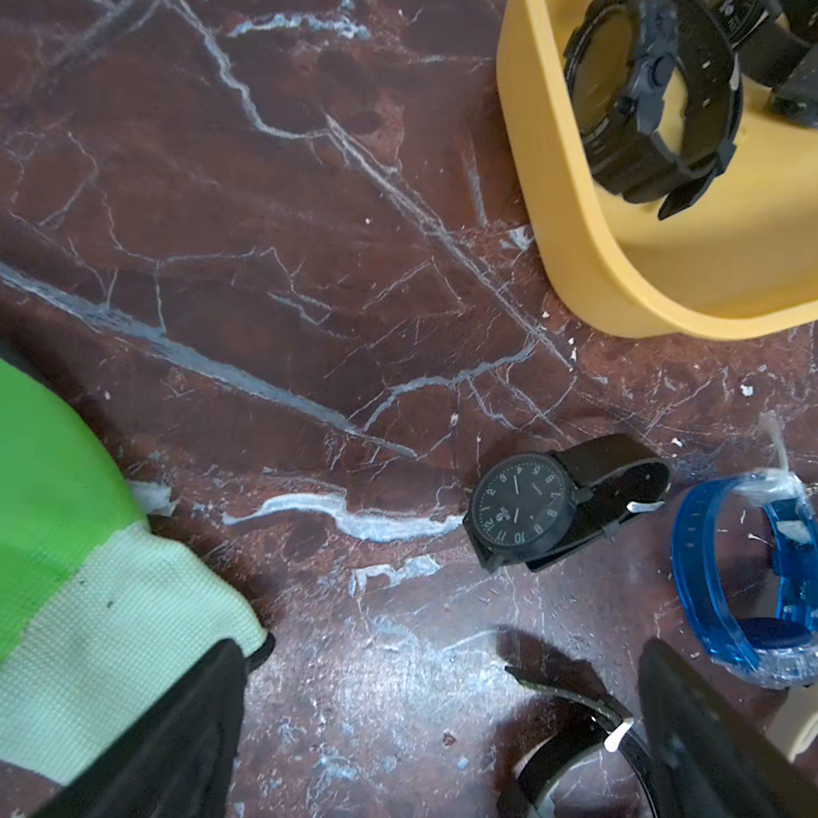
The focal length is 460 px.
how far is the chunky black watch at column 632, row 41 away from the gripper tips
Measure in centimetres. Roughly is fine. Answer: About 18 centimetres
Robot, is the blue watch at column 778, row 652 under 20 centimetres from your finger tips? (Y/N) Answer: Y
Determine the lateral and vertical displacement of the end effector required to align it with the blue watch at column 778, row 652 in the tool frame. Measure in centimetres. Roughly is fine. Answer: 13 centimetres right, 7 centimetres down
